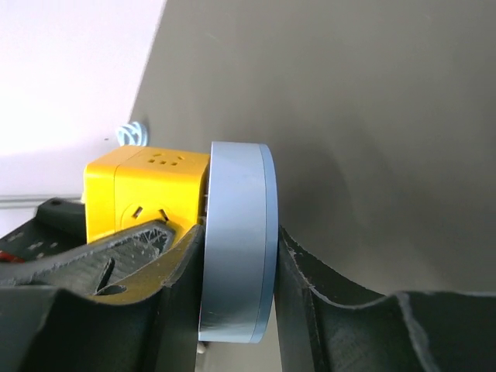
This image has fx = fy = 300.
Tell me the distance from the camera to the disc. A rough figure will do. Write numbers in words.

twelve centimetres

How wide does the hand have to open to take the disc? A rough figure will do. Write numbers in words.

three centimetres

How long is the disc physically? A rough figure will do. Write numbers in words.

nine centimetres

